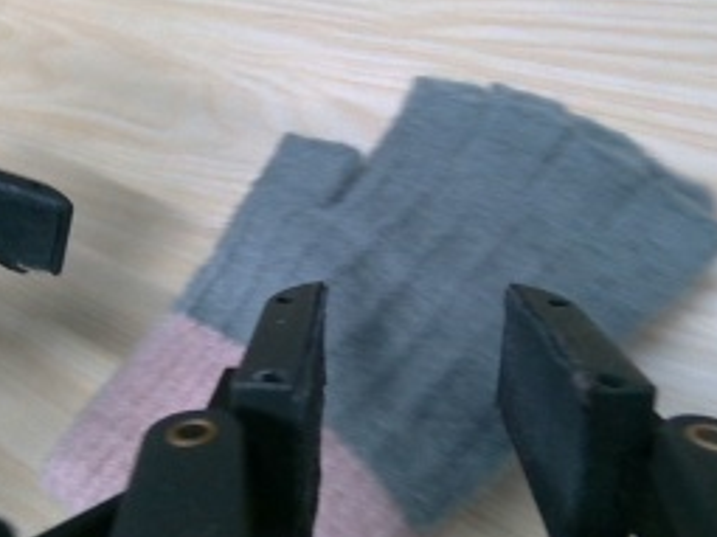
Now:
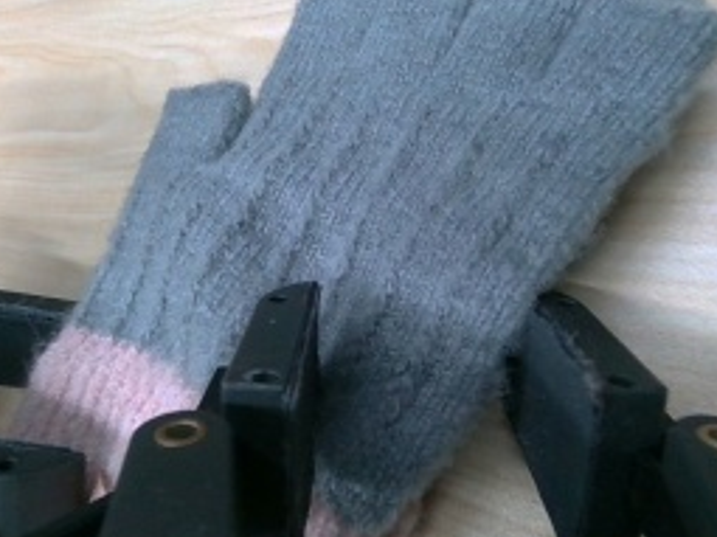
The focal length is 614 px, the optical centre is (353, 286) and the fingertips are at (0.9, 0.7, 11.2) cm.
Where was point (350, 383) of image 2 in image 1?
[422, 415]
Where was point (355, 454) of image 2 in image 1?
[418, 468]
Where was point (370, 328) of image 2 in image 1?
[445, 380]
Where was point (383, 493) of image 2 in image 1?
[437, 504]
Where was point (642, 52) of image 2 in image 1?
[676, 238]
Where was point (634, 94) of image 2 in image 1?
[666, 266]
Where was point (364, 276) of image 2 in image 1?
[445, 339]
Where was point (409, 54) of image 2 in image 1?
[503, 177]
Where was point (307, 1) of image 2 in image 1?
[418, 97]
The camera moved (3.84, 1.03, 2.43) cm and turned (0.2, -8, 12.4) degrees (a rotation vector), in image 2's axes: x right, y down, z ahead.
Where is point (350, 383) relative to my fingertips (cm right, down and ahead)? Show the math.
Match in image 1: (422, 415)
Lens distortion: small
With the camera's turn undone = (422, 415) rotated by (-0.2, 8, -12.4) degrees = (538, 393)
Disparity in x = 538 - 350 = 188 px
Pixels from centre = 538 - 353 = 185 px
Depth = (focal length × move right - pixels from centre × move ahead) / disparity = (614 × 3.84 - 185 × 2.43) / 188 = (2357.76 - 449.55) / 188 = 1908.21 / 188 = 10.2 cm
Right of the camera = (x - centre x) × depth / focal length = (350 - 353) × 10.2 / 614 = 0.0 cm
Down from the camera = (y - centre y) × depth / focal length = (383 - 286) × 10.2 / 614 = 1.6 cm
Offset = (right, down, depth) - fingertips = (0.0, 1.6, 10.2) - (0.9, 0.7, 11.2) = (-0.9, 0.9, -1.0) cm
Would the fingertips close on that exact spot? yes
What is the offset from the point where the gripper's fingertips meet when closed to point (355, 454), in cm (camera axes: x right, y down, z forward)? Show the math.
Match in image 1: (418, 468)
Lens distortion: small
With the camera's turn undone = (418, 468) rotated by (-0.2, 8, -12.4) degrees = (546, 448)
Disparity in x = 546 - 355 = 191 px
Pixels from centre = 546 - 353 = 193 px
Depth = (focal length × move right - pixels from centre × move ahead) / disparity = (614 × 3.84 - 193 × 2.43) / 191 = (2357.76 - 468.99) / 191 = 1888.77 / 191 = 9.9 cm
Right of the camera = (x - centre x) × depth / focal length = (355 - 353) × 9.9 / 614 = 0.0 cm
Down from the camera = (y - centre y) × depth / focal length = (454 - 286) × 9.9 / 614 = 2.7 cm
Offset = (right, down, depth) - fingertips = (0.0, 2.7, 9.9) - (0.9, 0.7, 11.2) = (-0.9, 2.0, -1.3) cm
Would the fingertips close on that exact spot? maybe
